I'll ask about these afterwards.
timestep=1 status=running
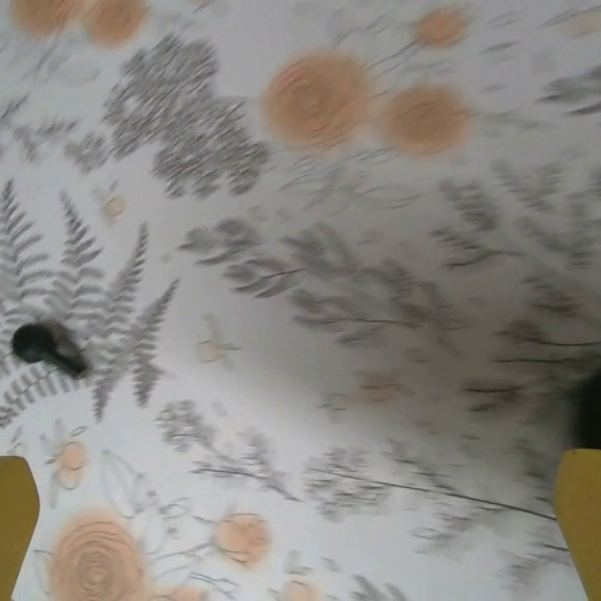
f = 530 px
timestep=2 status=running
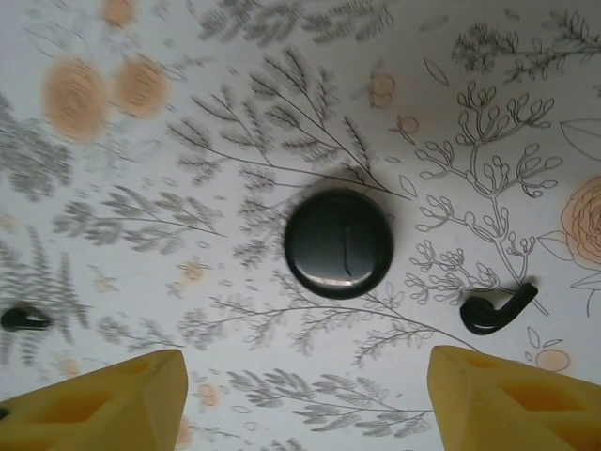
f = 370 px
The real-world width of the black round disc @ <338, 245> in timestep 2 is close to 5 cm.
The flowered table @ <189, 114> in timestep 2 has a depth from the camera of 18 cm.
